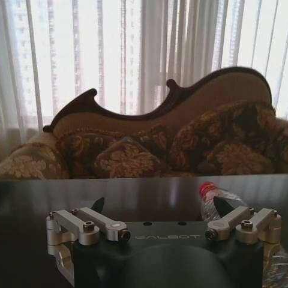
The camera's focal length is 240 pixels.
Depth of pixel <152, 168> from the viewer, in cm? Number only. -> 132.4
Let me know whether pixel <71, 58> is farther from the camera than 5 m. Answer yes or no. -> No
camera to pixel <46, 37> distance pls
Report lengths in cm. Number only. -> 200.6
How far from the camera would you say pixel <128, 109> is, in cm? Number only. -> 227.9
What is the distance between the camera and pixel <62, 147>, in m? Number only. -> 1.424
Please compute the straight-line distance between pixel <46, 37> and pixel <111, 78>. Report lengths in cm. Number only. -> 63.1
